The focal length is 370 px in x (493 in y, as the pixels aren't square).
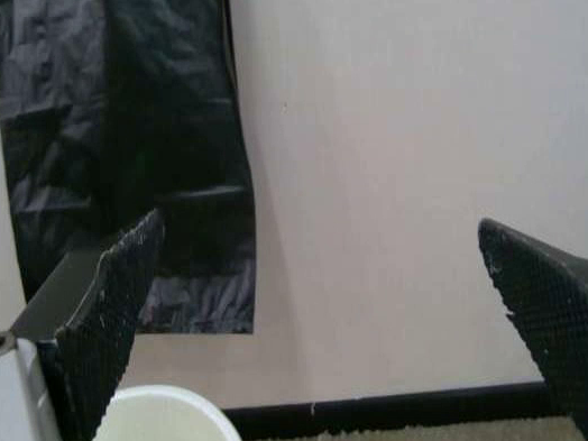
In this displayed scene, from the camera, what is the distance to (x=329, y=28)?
18.65 inches

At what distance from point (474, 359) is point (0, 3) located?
30.26 inches

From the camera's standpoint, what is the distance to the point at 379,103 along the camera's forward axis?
49.8 centimetres

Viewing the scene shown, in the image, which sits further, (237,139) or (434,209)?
(434,209)

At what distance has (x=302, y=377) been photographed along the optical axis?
0.620m

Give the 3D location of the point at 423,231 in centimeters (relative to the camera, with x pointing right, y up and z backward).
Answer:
(19.1, -1.2, -54.5)

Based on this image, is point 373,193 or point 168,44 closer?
point 168,44

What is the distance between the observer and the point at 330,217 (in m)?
0.542

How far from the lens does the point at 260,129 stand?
0.510 metres

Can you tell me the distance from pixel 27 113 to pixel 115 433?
1.023 feet

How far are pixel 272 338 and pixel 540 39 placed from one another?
49.1 centimetres

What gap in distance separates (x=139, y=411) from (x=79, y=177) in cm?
22.8

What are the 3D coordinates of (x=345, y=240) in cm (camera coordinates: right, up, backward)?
(7.7, -2.2, -55.1)

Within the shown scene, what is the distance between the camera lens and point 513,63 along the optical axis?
1.582 ft

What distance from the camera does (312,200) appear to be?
535mm

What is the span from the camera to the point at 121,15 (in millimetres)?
403

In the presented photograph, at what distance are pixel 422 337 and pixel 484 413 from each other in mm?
160

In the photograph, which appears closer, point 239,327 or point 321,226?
point 239,327

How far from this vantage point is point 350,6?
46.6 centimetres

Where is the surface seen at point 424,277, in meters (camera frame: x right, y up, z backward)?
(0.200, -0.065, -0.565)

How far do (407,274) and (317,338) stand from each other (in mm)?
163
